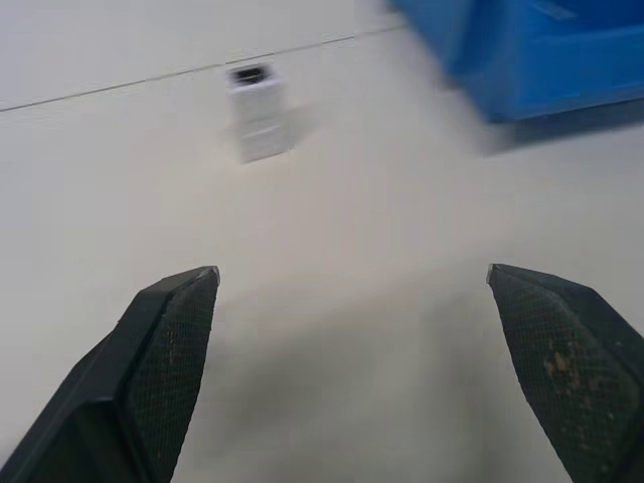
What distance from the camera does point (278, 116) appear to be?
163 mm

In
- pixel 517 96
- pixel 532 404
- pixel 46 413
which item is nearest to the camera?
pixel 46 413

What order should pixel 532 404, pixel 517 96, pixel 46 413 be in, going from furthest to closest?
pixel 517 96 > pixel 532 404 > pixel 46 413

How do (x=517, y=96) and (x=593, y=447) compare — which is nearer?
(x=593, y=447)

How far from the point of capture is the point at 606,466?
6.0 centimetres

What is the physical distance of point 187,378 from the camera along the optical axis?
0.079 m

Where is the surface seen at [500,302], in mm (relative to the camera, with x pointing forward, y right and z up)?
(97, 44, -15)

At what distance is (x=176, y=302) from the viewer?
75 millimetres

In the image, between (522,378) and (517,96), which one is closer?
(522,378)

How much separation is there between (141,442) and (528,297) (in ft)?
0.251

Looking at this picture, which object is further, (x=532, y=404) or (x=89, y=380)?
(x=532, y=404)

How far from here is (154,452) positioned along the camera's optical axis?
64 millimetres

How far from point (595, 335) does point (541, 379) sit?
0.060ft

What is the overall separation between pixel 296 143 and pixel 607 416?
0.153m

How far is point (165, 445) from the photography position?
2.66 inches

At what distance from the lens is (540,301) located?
7.7 centimetres

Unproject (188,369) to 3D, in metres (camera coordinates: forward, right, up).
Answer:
(0.080, -0.027, -0.026)

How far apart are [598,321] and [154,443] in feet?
0.251

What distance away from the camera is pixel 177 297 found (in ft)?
0.251

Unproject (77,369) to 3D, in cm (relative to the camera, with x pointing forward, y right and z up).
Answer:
(6.2, -3.9, -2.0)

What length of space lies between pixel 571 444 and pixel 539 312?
0.023 meters

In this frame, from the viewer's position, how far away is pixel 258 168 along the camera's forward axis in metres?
0.175

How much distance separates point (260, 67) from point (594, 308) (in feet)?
0.461
